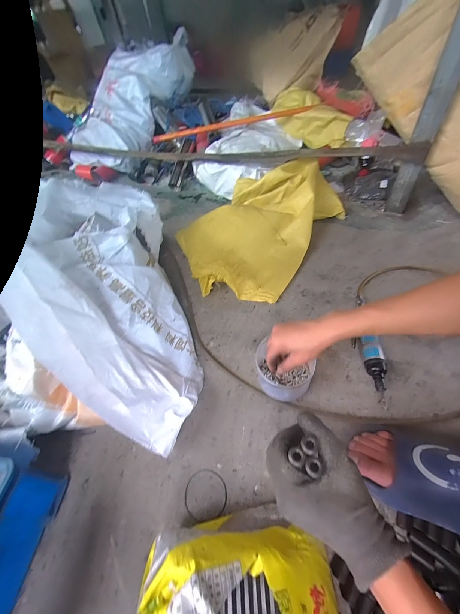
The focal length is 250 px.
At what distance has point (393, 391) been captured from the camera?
0.504 metres

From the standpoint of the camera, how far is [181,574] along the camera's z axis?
0.295m

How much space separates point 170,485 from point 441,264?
87.2 cm

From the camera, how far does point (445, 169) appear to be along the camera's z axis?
2.446 ft

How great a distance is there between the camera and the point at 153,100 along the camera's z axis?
128.4 centimetres

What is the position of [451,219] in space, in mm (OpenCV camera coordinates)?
(744, -294, 837)

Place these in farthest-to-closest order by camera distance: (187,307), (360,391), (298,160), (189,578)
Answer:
(298,160), (187,307), (360,391), (189,578)

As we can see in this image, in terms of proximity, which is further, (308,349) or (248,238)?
(248,238)

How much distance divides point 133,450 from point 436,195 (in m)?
1.264

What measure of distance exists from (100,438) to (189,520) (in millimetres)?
239

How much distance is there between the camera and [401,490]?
36.8 centimetres

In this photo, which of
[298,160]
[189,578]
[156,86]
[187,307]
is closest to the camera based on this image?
[189,578]

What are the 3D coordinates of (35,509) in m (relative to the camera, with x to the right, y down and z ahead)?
(-0.322, 0.336, 0.413)

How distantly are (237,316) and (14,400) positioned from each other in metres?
0.490

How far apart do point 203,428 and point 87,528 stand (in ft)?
0.810

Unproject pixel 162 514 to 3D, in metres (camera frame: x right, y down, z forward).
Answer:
(-0.115, 0.350, 0.422)

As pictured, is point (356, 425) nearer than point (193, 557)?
No

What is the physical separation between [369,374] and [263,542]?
362 millimetres

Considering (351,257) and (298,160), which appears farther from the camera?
(298,160)

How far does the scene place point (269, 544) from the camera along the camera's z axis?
1.069 ft

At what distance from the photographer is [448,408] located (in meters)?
0.482

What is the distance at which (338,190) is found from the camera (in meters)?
1.031

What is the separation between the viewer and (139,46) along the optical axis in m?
1.296
